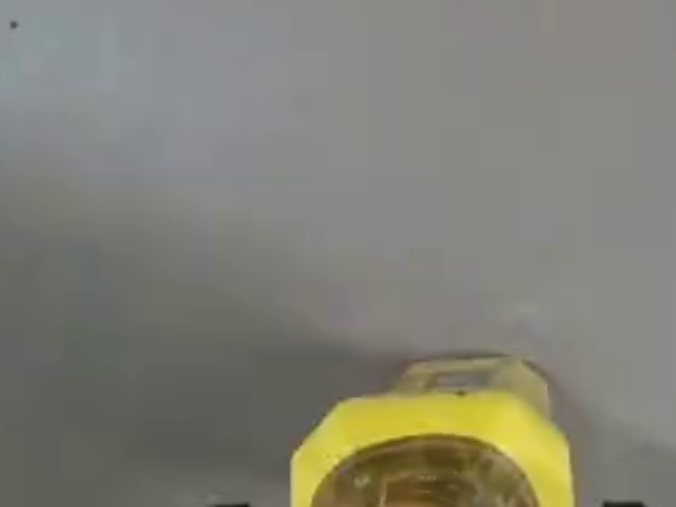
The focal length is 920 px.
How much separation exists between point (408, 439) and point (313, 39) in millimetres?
220

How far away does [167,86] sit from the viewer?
1.242ft

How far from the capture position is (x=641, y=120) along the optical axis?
0.344 metres

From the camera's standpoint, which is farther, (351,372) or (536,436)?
(351,372)

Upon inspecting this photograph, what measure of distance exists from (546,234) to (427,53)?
0.086 m

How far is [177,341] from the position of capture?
371 mm

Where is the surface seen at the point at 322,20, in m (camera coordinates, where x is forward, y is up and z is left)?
(0.369, 0.093, 0.006)

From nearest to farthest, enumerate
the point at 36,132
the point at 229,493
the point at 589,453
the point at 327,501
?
the point at 327,501 → the point at 589,453 → the point at 229,493 → the point at 36,132

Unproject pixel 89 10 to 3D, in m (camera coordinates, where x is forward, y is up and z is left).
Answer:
(0.387, 0.098, 0.099)

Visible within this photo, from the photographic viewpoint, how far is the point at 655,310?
33.9 cm

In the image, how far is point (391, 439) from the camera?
188mm

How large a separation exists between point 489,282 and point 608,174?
0.062 meters

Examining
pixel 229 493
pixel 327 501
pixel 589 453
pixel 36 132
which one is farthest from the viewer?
pixel 36 132

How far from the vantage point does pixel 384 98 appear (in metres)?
0.362

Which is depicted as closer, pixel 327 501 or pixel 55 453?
pixel 327 501

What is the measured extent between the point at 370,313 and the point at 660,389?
11.4cm

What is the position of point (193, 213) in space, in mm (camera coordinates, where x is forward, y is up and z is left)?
(373, 16, 55)

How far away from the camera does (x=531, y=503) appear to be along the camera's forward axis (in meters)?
0.182

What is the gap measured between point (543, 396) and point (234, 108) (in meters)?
0.164

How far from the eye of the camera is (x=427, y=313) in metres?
0.354

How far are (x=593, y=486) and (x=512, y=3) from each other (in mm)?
189

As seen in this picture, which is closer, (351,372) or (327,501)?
(327,501)

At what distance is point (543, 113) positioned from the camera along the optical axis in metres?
0.351
